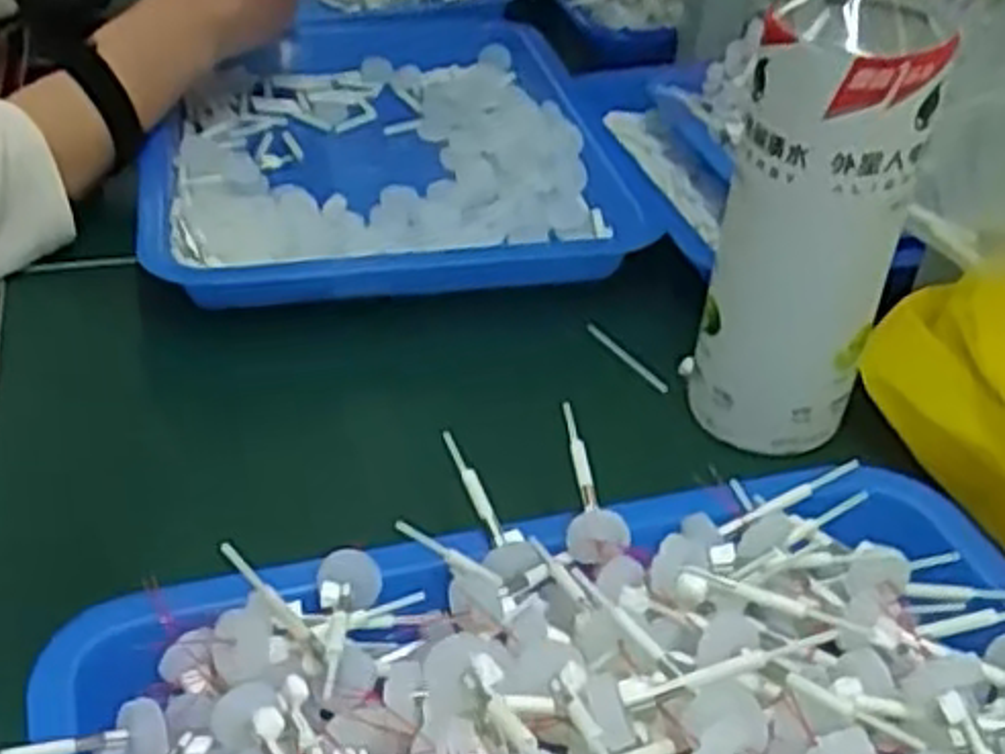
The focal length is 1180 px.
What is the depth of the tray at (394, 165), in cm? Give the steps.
Edge pixels: (136, 251), (659, 211)
Physical span: about 31.2 cm
Span in pixels = sqrt((659 - 136)^2 + (251 - 211)^2) = 525 px
Distance from the camera = focal length * physical span / span in pixels = 1180 * 31.2 / 525 = 70.1 cm
